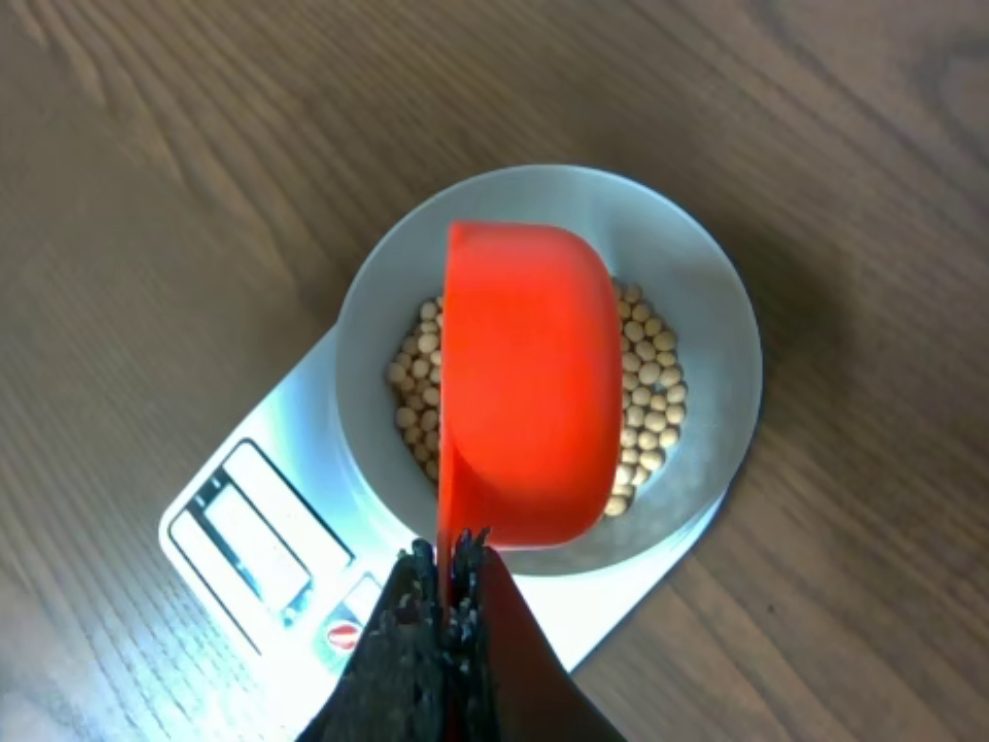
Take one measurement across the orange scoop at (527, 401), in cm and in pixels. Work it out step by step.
Real size: about 2.7 cm
Endpoints: (442, 400), (619, 404)
Size in the image = sqrt((619 - 442)^2 + (404 - 400)^2) = 177 px
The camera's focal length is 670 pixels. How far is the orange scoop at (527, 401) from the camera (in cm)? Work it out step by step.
Depth = focal length * real size / size in the image = 670 * 2.7 / 177 = 10.2 cm
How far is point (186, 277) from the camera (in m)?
0.32
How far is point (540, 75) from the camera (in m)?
0.30
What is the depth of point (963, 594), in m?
0.23
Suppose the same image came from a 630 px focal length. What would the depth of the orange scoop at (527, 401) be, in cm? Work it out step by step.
Depth = focal length * real size / size in the image = 630 * 2.7 / 177 = 9.6 cm
